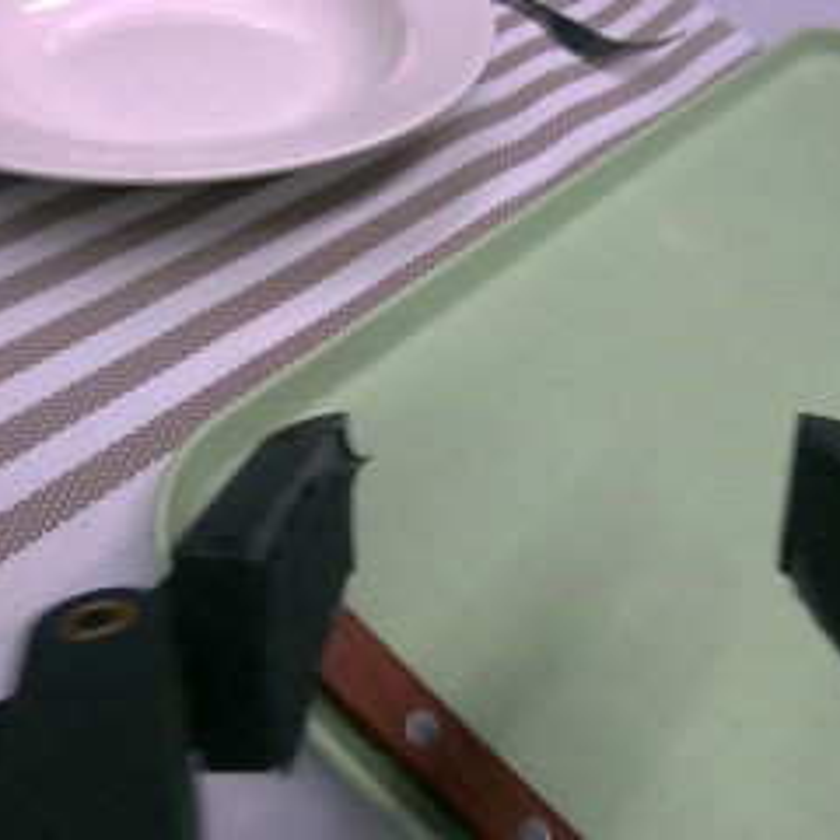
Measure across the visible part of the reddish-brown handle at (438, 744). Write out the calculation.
Real span ≈ 1.3 cm
Edges: (409, 774), (461, 721)
Span in the image = √((461 − 409)² + (774 − 721)²) = 74 px
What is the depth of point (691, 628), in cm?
17.2
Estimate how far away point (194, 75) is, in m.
0.27
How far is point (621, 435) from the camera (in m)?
0.20
